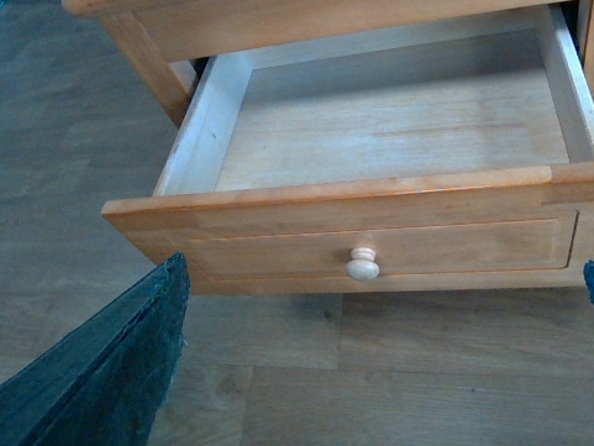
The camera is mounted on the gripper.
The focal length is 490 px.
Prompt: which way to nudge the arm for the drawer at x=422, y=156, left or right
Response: From what I can see, right.

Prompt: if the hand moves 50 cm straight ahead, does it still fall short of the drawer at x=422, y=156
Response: nope

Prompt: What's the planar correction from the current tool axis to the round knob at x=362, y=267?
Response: It's 0.3 in to the right and 6.7 in down in the gripper's frame.

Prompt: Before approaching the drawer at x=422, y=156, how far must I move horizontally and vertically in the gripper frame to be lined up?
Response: The sideways and vertical offset from the gripper's axis to the drawer at x=422, y=156 is 2.6 in to the right and 6.2 in down.

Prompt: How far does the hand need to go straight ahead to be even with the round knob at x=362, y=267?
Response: Something like 7.2 in.

